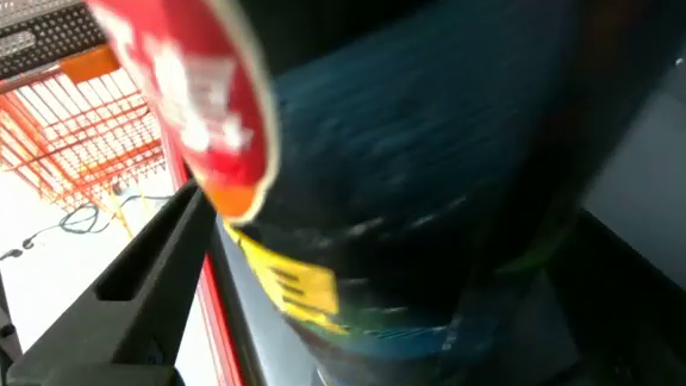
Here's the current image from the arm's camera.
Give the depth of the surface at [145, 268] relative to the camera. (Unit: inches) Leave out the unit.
3.5
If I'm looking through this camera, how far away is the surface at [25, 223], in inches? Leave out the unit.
53.8
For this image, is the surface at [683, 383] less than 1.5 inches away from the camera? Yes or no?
No
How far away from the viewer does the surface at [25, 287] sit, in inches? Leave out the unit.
47.9
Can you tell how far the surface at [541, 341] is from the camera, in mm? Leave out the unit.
176
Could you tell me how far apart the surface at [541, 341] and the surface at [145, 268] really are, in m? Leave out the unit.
0.168
